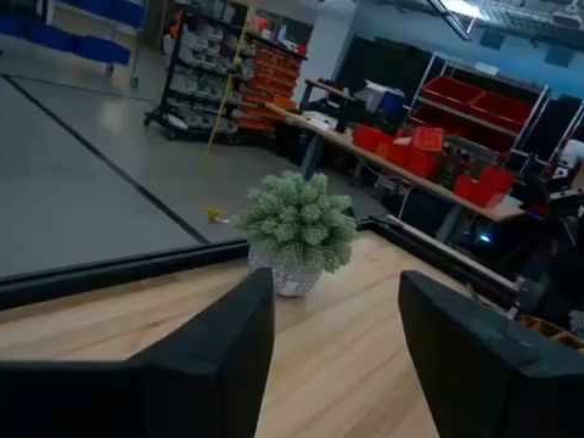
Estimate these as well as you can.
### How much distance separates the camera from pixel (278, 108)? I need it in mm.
2920 mm.

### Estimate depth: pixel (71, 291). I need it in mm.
360 mm.

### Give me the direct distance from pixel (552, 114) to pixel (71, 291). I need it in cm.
422.7 cm.

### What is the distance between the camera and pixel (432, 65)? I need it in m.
4.457 m.

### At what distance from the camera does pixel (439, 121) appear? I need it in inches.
164.2 in.

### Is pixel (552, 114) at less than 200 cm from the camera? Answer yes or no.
No.

